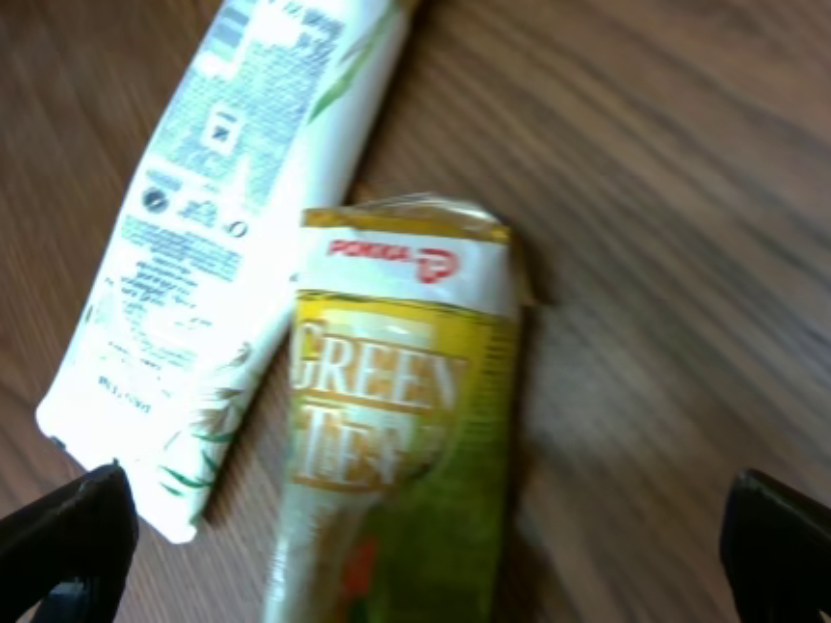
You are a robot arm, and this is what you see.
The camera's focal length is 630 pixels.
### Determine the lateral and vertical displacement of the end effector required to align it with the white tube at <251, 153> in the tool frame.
Left: 2.0 in, then up: 1.1 in

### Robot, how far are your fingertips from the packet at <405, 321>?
2.1 in

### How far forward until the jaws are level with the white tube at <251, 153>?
4.3 in

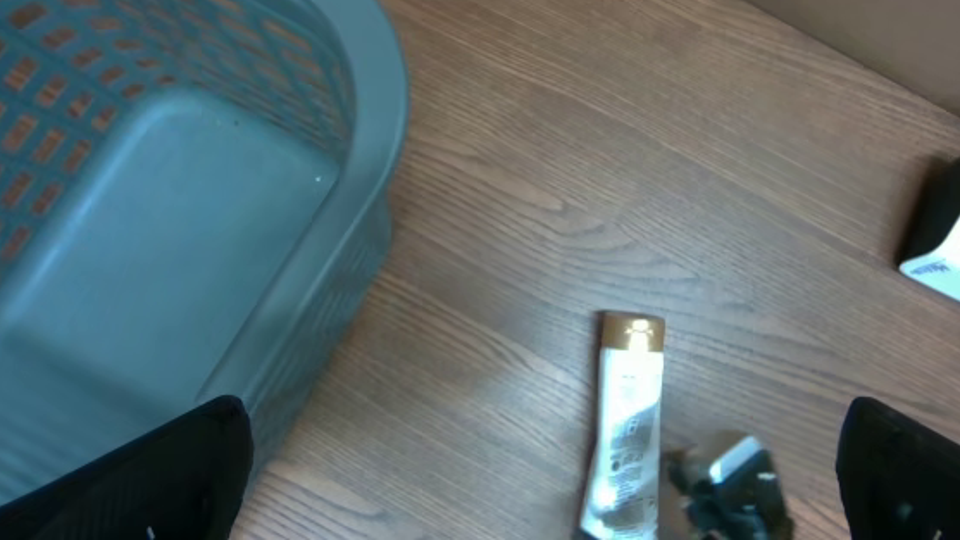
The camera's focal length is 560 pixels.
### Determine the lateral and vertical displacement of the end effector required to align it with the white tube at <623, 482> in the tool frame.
Right: 2.6 in, then down: 11.1 in

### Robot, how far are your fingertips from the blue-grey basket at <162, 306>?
17.4 in

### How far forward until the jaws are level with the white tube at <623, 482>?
8.8 in

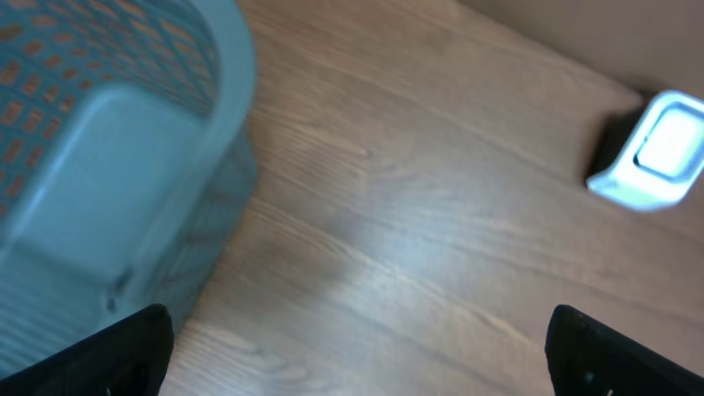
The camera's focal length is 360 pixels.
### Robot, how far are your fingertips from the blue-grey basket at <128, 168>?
17.5 in

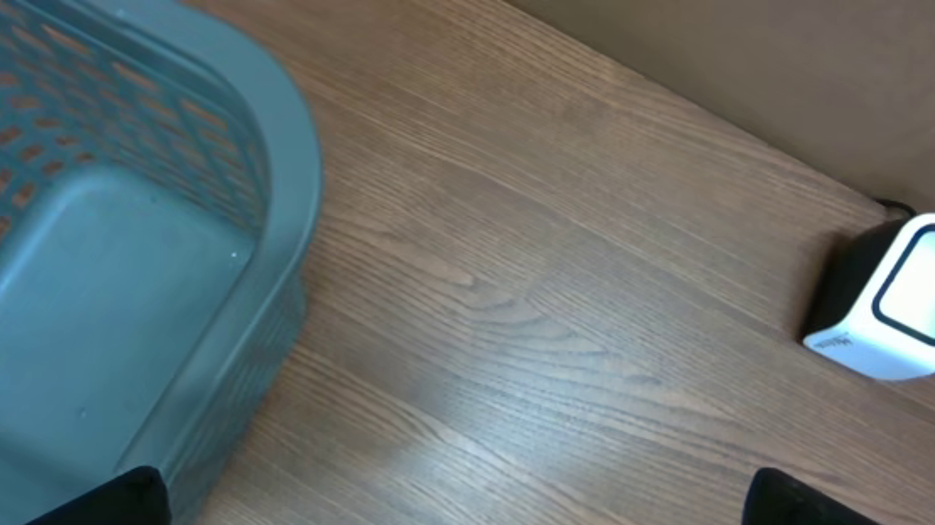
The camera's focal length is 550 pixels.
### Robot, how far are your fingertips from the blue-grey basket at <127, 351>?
16.7 in

